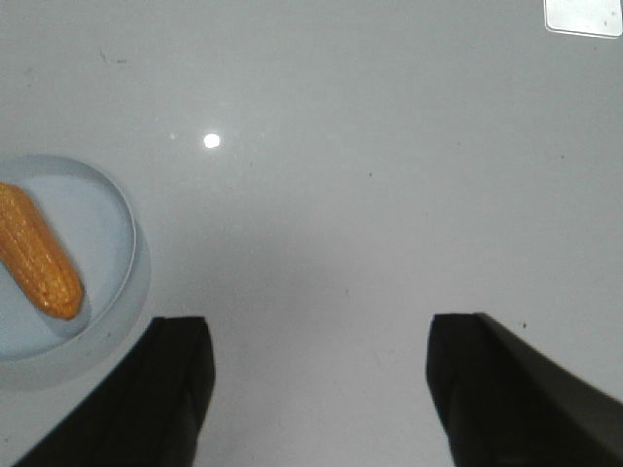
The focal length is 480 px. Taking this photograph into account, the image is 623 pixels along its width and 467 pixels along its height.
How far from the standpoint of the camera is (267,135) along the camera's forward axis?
1.522 ft

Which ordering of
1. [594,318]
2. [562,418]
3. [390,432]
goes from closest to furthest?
[562,418] < [390,432] < [594,318]

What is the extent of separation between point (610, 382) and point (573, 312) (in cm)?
6.0

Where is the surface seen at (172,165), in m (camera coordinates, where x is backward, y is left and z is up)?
(-0.450, 0.127, 0.053)

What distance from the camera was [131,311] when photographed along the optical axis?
0.402 metres

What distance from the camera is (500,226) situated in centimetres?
43.7

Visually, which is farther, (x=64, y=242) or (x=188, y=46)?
(x=188, y=46)

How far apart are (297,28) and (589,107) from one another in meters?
0.308

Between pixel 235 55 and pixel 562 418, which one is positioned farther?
pixel 235 55

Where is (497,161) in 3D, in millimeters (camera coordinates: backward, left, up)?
(-460, -181, 58)

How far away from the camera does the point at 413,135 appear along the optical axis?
46.8 centimetres

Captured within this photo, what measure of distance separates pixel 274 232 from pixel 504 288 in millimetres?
206

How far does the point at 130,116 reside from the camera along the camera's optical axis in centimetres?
46.8

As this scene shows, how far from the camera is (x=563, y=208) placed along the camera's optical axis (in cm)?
44.5

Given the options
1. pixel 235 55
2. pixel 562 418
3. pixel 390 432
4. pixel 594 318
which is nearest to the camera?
pixel 562 418

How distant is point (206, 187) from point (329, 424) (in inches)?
9.06

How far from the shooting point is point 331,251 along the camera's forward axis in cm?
42.5

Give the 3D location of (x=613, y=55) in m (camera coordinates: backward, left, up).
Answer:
(-0.509, -0.322, 0.175)

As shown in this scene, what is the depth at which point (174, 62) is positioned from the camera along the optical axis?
49.1 centimetres

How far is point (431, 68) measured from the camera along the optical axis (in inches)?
19.57

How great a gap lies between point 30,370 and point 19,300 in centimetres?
5.9

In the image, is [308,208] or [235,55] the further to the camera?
[235,55]

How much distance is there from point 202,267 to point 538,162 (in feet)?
1.079
